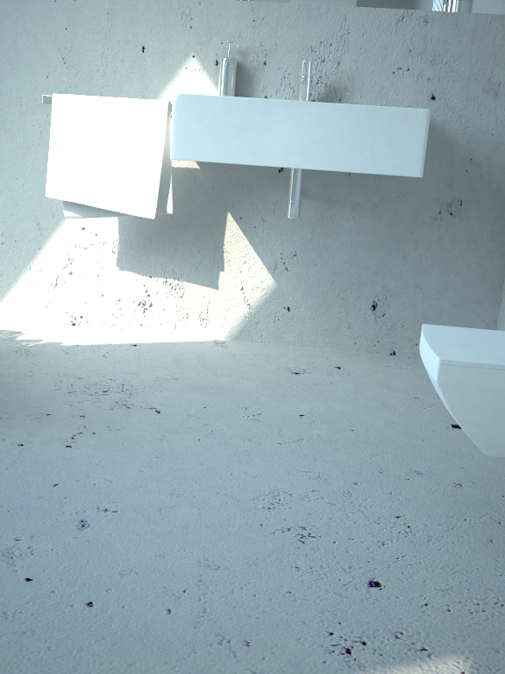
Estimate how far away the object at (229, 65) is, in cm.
273.1
